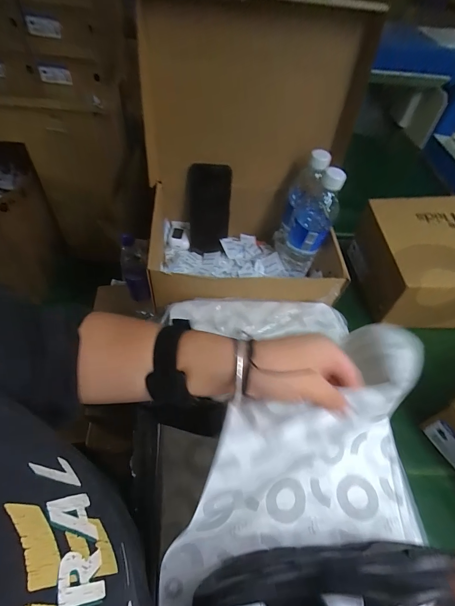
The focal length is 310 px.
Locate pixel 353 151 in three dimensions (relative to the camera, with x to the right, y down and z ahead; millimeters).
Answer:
(469, -540, 1321)

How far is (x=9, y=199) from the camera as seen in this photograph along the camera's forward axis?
1.156 meters

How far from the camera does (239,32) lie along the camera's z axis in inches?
19.70

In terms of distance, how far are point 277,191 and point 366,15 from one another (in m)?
0.256

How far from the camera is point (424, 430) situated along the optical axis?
0.475m

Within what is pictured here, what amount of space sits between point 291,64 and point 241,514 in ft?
2.107

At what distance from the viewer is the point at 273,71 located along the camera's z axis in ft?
1.898

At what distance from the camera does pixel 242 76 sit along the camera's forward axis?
0.591 meters

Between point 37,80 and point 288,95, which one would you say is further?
point 37,80

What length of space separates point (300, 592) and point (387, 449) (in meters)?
0.220

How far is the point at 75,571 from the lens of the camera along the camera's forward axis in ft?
0.455

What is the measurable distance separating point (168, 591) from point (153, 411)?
0.175 meters

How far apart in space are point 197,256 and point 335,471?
465 mm

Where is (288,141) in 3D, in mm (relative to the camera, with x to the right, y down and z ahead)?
(126, -323, 738)

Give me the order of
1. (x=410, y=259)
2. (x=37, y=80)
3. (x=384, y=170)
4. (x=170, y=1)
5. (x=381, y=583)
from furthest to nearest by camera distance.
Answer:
(x=384, y=170) > (x=37, y=80) > (x=410, y=259) > (x=170, y=1) > (x=381, y=583)

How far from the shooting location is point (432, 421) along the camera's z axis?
0.467m

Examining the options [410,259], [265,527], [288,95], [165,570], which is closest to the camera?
[165,570]

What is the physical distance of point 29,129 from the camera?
1.047 meters

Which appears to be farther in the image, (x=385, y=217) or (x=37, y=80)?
(x=37, y=80)

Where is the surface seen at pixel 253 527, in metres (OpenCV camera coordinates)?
(0.028, 0.245, 0.300)

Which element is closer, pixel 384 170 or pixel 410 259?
pixel 410 259

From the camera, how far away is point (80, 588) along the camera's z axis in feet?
0.446

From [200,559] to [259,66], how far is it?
2.263ft
